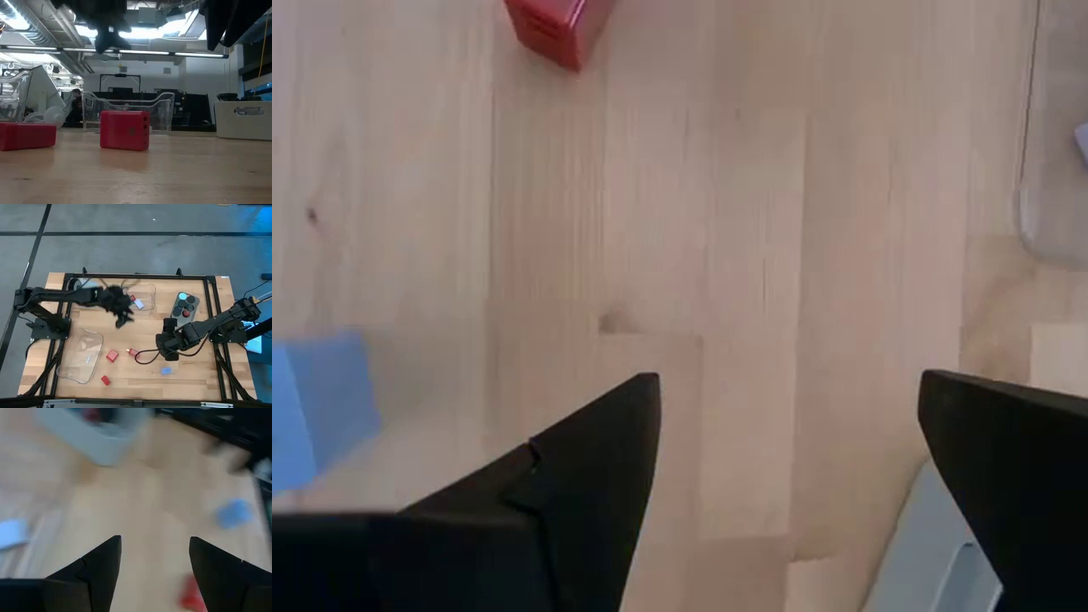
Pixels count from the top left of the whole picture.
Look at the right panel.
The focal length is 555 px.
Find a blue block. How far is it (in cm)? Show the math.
Position in the image: (281, 417)
Endpoints: (275, 346), (299, 488)
Apparent span = sqrt((299 - 275)**2 + (488 - 346)**2) = 144 px
Real span ~ 4.6 cm
Depth = focal length * real span / apparent span = 555 * 4.6 / 144 = 17.7 cm
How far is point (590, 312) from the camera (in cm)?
24.7
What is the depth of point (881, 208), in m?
0.28
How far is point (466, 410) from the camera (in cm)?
23.5
